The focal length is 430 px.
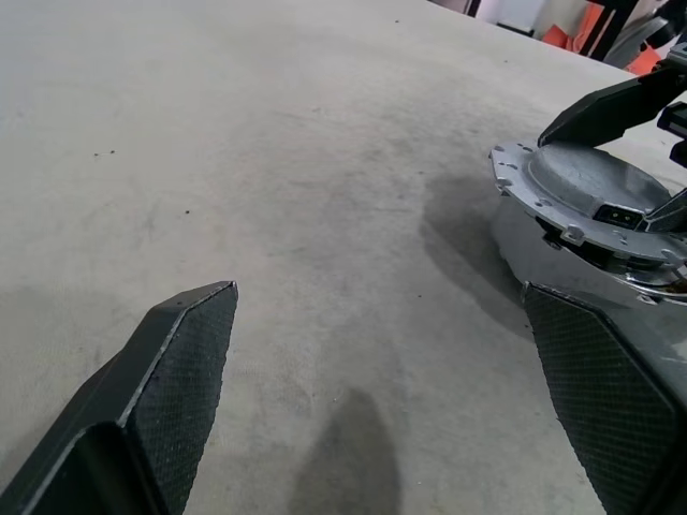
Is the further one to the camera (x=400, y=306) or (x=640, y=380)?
(x=400, y=306)

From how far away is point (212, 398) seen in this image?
8.8 cm

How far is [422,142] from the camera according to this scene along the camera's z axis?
25.2 cm

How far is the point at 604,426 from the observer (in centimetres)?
7.1

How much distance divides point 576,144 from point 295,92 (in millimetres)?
169

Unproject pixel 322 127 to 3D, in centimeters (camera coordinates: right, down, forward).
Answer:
(-1.3, -7.8, 24.1)

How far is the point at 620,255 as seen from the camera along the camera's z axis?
0.476 feet

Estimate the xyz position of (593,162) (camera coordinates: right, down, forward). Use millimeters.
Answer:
(111, -45, 185)

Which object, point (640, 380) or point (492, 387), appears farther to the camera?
point (492, 387)

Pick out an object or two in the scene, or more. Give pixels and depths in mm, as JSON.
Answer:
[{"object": "housing", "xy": [581, 259], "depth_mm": 148}]

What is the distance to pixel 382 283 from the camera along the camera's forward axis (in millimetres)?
158

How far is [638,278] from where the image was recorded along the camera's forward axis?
14.4cm

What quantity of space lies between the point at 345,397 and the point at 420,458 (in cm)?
2.6

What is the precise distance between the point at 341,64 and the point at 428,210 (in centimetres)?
18.5

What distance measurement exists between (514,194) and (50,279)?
16.6 centimetres

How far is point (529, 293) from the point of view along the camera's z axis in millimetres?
102

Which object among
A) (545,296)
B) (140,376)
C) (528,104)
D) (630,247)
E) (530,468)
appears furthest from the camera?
(528,104)

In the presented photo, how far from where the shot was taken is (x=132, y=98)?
22.6 cm
